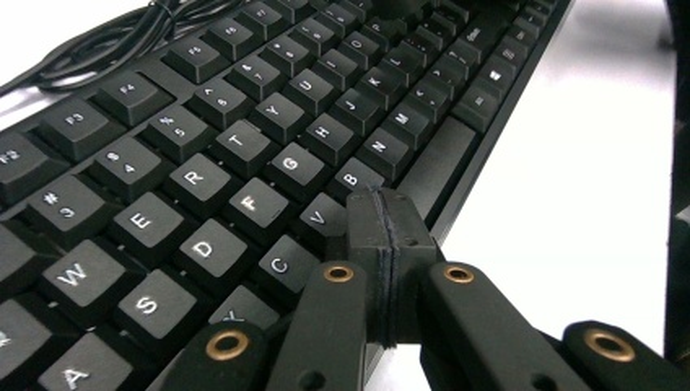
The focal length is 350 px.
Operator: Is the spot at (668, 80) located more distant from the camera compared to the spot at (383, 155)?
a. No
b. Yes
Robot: b.
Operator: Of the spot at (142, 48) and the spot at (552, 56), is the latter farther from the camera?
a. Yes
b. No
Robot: a.
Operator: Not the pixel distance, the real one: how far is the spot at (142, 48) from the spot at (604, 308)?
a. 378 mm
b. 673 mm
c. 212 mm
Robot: c.
